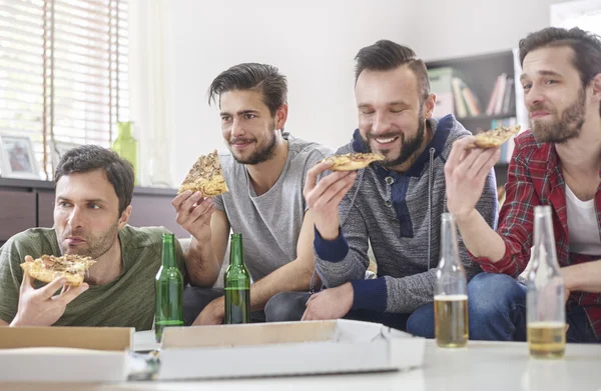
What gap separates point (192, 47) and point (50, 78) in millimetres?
957

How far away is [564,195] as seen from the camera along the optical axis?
213 cm

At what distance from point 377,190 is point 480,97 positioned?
3.37m

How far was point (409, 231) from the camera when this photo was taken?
232 cm

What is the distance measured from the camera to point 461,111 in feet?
18.1

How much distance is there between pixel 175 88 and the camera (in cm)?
453

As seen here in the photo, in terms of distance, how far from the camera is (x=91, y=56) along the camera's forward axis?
4.22m

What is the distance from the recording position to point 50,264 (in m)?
1.95

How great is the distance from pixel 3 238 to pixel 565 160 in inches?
86.1

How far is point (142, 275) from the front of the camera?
230cm

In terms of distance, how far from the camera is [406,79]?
234 centimetres

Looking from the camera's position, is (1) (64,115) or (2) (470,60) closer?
(1) (64,115)

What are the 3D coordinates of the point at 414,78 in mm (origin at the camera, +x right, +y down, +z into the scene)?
(373, -384, 2367)

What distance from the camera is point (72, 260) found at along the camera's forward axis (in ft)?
6.57

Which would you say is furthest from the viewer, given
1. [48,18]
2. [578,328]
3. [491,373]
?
[48,18]

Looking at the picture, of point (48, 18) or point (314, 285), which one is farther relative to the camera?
point (48, 18)

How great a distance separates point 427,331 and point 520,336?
0.85 feet

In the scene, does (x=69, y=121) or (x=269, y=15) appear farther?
(x=269, y=15)

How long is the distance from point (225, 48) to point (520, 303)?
10.6ft

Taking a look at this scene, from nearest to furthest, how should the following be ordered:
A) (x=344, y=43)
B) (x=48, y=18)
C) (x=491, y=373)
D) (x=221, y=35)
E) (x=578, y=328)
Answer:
(x=491, y=373) < (x=578, y=328) < (x=48, y=18) < (x=221, y=35) < (x=344, y=43)

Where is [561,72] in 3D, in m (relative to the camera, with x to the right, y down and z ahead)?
(0.76, -0.36, 2.09)

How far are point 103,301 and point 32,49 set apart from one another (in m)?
2.25

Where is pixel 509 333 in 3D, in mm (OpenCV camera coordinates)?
(569, 377, 1968)
